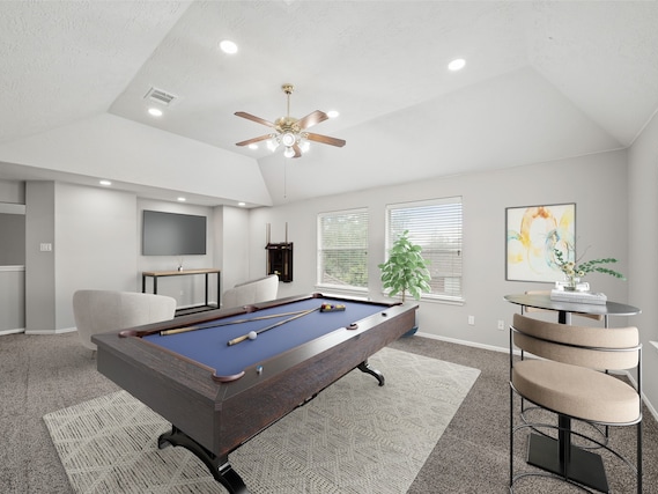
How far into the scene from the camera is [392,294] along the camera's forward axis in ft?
14.7

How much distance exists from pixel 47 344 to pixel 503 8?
245 inches

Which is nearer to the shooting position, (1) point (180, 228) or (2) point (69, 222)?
(2) point (69, 222)

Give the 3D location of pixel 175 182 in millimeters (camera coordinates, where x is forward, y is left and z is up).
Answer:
(4780, 2562, 1073)

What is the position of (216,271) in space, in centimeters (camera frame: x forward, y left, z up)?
(621, 242, -52)

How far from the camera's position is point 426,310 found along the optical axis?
4.68 meters

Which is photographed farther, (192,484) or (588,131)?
(588,131)

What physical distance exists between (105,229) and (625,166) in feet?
24.0

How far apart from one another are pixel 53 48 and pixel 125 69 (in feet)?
2.06

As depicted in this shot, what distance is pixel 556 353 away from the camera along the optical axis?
1.61 m

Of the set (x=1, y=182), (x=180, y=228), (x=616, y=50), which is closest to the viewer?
(x=616, y=50)

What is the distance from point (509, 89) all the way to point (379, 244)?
110 inches

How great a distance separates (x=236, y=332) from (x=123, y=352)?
71 cm

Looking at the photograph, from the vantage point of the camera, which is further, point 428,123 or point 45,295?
point 45,295

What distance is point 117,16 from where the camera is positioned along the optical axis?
1.86 meters

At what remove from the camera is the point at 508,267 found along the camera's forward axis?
13.1 feet

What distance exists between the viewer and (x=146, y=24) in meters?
2.03

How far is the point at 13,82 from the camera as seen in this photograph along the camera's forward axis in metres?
2.20

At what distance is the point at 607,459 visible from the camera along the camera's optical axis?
1942 mm

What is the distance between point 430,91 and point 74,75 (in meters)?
3.34

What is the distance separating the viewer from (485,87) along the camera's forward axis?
122 inches

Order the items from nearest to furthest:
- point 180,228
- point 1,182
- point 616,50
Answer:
point 616,50
point 1,182
point 180,228

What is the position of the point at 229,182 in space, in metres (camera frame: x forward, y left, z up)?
(5.52, 1.91, 1.23)
